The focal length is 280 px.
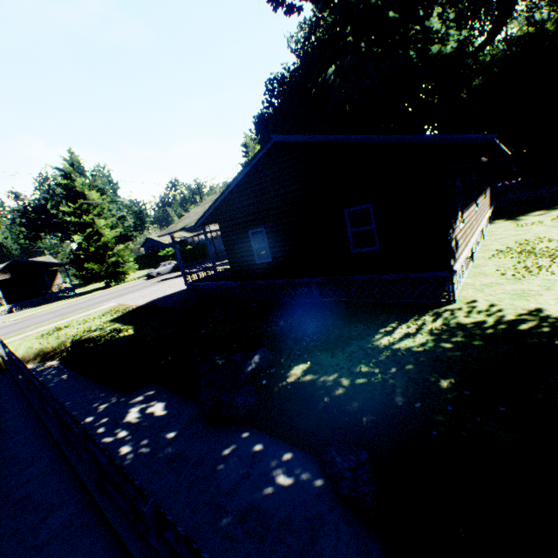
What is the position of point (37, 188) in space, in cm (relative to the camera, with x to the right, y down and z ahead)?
(-4263, -1590, 4916)

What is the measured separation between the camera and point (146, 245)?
210ft

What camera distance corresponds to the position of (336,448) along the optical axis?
529 centimetres

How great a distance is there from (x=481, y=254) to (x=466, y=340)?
8.79 metres

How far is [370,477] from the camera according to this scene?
4.44 metres

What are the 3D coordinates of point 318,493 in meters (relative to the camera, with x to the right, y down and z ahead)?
(0.70, 3.77, 4.90)

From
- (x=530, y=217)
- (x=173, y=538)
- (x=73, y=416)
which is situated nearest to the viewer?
(x=173, y=538)

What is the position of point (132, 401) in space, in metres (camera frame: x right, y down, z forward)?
(-4.98, 4.15, 9.45)

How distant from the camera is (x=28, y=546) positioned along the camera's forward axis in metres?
5.21

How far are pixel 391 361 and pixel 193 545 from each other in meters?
5.31

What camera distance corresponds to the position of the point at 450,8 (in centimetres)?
991

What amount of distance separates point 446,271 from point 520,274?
3.61 meters

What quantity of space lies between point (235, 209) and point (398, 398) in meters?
10.7

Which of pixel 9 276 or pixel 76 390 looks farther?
pixel 9 276

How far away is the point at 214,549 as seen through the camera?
4.41 meters

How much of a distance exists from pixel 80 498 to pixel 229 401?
360 cm

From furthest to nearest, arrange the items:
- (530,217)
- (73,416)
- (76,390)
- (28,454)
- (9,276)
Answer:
(9,276)
(530,217)
(76,390)
(28,454)
(73,416)

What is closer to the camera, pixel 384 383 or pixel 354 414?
pixel 354 414

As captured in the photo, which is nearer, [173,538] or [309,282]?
[173,538]

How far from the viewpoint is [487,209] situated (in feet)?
60.8

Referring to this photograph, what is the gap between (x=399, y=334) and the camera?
767cm

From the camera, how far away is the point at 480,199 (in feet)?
50.8

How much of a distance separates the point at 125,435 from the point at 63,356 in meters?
11.3
